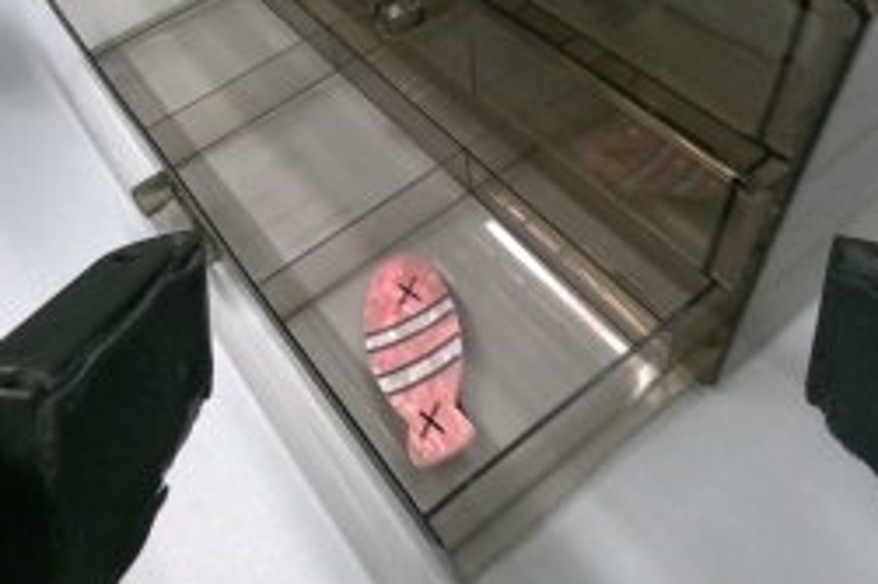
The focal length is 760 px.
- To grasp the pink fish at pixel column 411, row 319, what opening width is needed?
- 2.2 centimeters.
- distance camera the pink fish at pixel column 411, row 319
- 18.9 centimeters.
